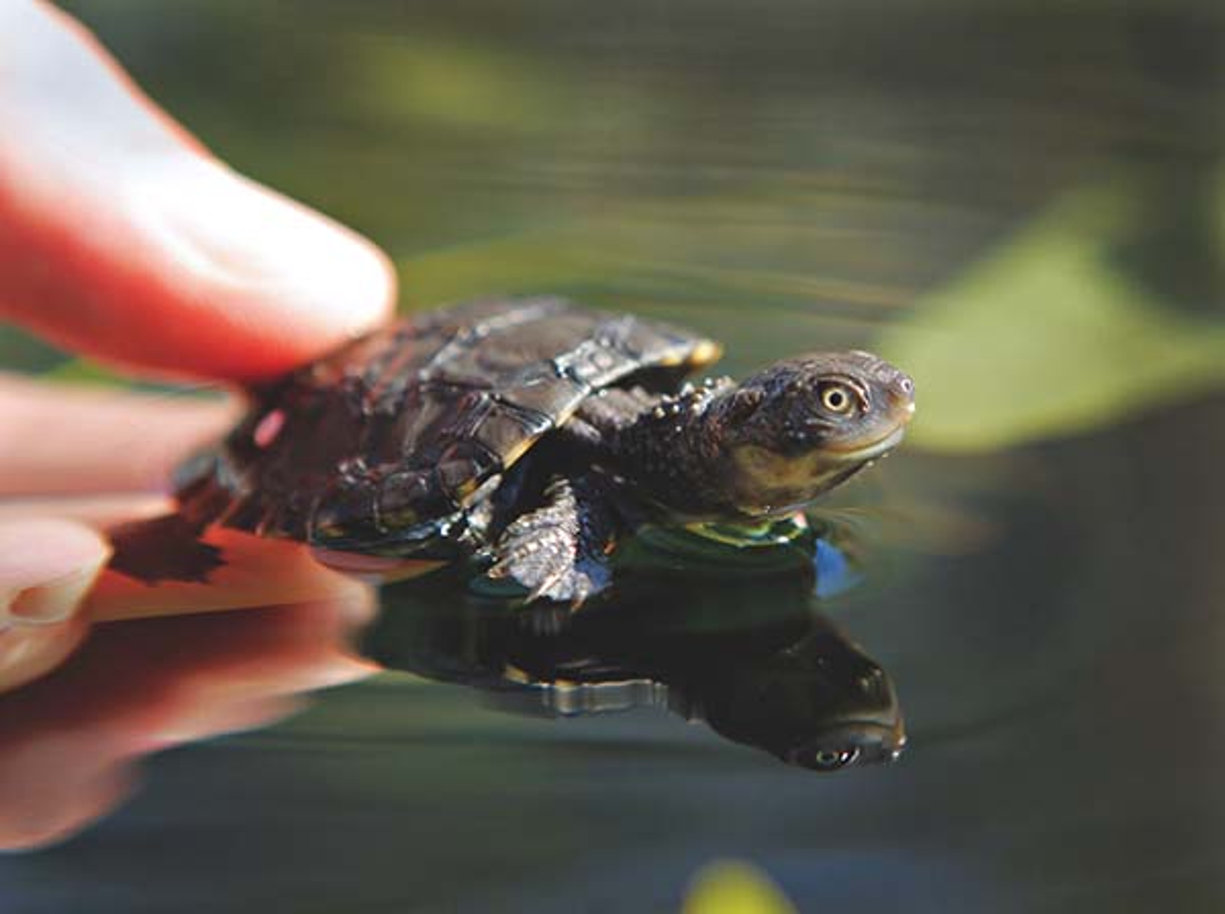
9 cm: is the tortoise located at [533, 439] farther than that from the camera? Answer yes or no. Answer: Yes
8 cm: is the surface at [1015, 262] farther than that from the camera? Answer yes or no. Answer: Yes
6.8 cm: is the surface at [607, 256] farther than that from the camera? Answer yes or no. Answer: Yes
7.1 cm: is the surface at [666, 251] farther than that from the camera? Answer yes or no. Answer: Yes
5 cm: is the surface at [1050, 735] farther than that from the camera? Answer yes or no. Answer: Yes
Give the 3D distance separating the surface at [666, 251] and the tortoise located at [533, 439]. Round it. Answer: Somewhere around 6 cm.
